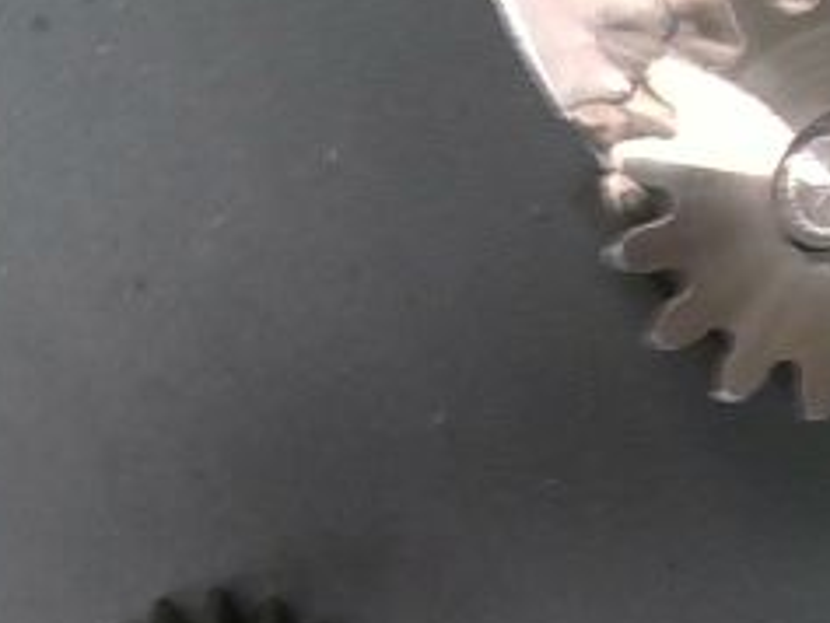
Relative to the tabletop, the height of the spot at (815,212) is 2.4 cm.
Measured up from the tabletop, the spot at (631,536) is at 0.0 cm.
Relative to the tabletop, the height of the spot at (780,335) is 2.6 cm.
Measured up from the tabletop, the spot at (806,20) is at 2.8 cm.
